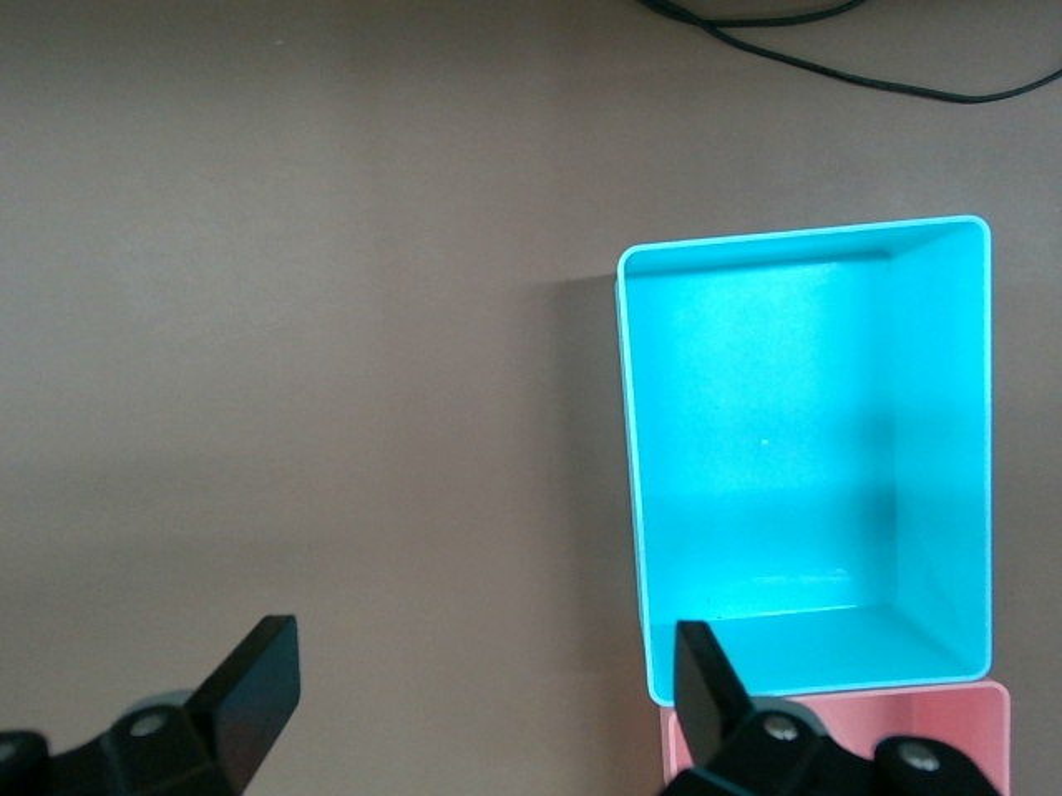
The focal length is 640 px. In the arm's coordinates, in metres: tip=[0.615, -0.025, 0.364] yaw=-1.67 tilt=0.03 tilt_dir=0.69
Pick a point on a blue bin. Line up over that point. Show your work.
Blue bin: pixel (808, 365)
Where the gripper would land: (527, 431)
Offset right in the image ≈ 0.230 m
Offset up in the image ≈ 0.052 m
Image right, in the arm's axes = (cos(yaw), sin(yaw)) = (cos(-1.67), sin(-1.67)) = (-0.099, -0.995)
Image up, in the arm's axes = (-sin(yaw), cos(yaw)) = (0.995, -0.099)
Move = offset right · image right + offset up · image up = 0.230 · (-0.099, -0.995) + 0.052 · (0.995, -0.099) = (0.029, -0.234) m
New position = tip + move = (0.615, -0.025) + (0.029, -0.234) = (0.644, -0.259) m
Distance to move = √(0.029² + (-0.234)²) = 0.236 m
Lined up to begin with (within 0.02 m)? 0.236 ≥ 0.02, so no
